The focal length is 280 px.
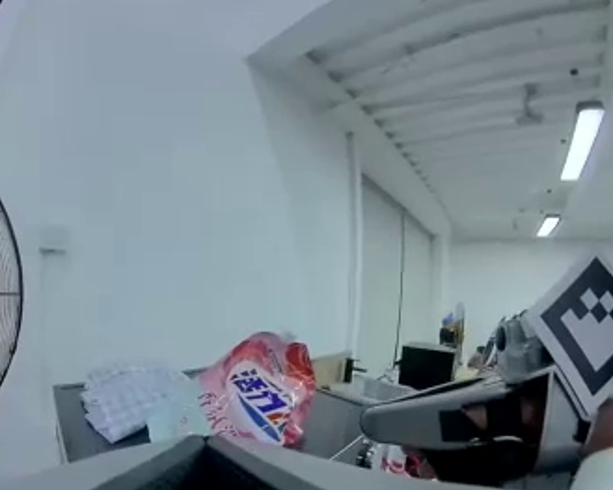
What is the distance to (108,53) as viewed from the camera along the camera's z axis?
2.728 ft

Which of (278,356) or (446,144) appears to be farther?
(446,144)

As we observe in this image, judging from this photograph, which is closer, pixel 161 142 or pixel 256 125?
pixel 161 142

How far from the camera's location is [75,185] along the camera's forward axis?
0.701 meters

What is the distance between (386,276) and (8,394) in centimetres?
330.2

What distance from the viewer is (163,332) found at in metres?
0.895

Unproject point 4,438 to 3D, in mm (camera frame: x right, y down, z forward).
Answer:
(-848, 559, 372)

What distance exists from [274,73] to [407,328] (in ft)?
11.406

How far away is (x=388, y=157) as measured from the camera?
9.805 feet

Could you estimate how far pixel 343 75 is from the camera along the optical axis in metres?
2.061

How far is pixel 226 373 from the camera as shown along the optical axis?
35.0 centimetres

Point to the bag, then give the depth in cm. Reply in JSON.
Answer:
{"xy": [256, 395], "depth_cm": 35.3}

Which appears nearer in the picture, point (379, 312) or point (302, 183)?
point (302, 183)

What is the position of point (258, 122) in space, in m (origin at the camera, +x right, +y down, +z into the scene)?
(-0.224, -0.654, 1.470)

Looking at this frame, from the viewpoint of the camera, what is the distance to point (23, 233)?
0.551 m

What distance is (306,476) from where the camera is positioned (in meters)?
0.070

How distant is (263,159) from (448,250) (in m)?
5.004

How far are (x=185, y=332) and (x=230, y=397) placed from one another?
0.758 m
